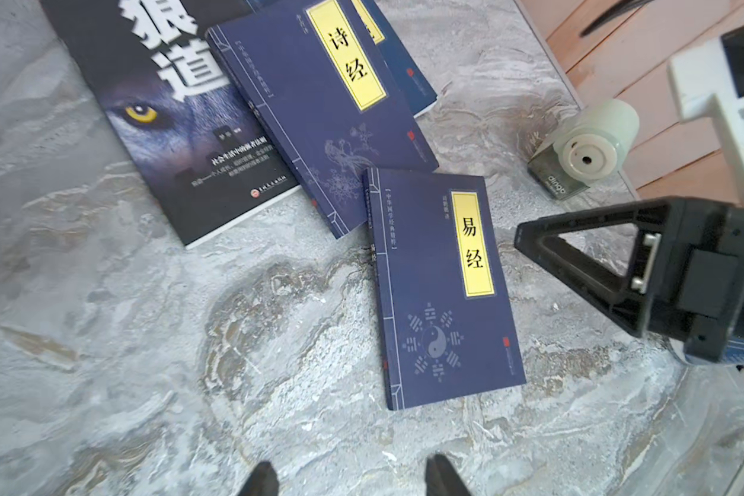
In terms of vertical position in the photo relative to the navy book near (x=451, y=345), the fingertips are further down.
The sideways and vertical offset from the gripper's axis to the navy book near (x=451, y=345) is 8.2 centimetres right and 12.8 centimetres down.
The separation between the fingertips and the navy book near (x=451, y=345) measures 25.0 centimetres.
